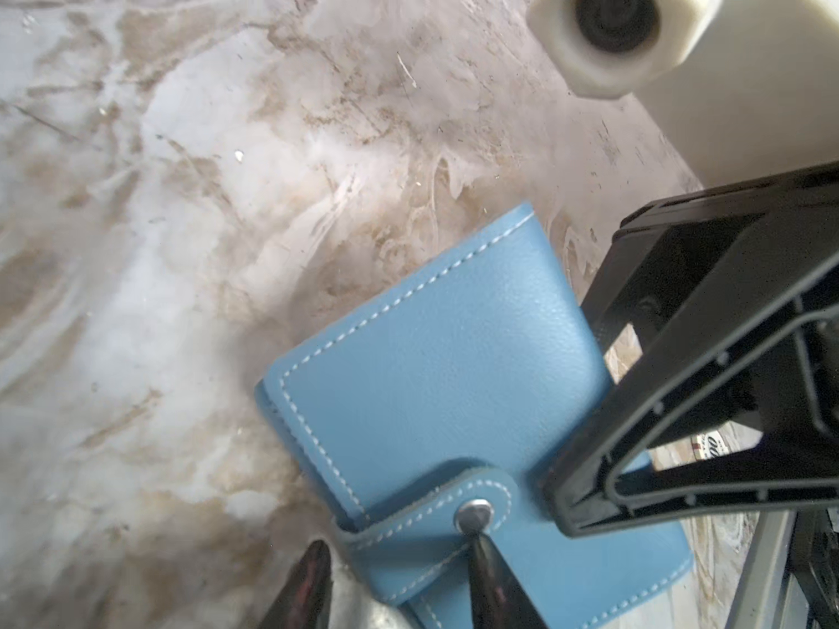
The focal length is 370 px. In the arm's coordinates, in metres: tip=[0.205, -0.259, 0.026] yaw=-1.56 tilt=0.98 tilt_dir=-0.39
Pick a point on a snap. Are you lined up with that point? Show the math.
Snap: pixel (473, 514)
Going straight down, the gripper lands at: (395, 566)
Gap right in the image ≈ 0.008 m
Gap up in the image ≈ 0.011 m
Image right, in the arm's axes = (cos(yaw), sin(yaw)) = (cos(-1.56), sin(-1.56)) = (0.011, -1.000)
Image up, in the arm's axes = (-sin(yaw), cos(yaw)) = (1.000, 0.011)
Move = gap right × image right + gap up × image up = 0.008 × (0.011, -1.000) + 0.011 × (1.000, 0.011) = (0.011, -0.008) m
Goal = tip + move = (0.205, -0.259) + (0.011, -0.008) = (0.216, -0.267) m
Length of the move = √(0.011² + (-0.008)²) = 0.014 m
Lined up (within 0.02 m)? 0.014 < 0.02, so yes
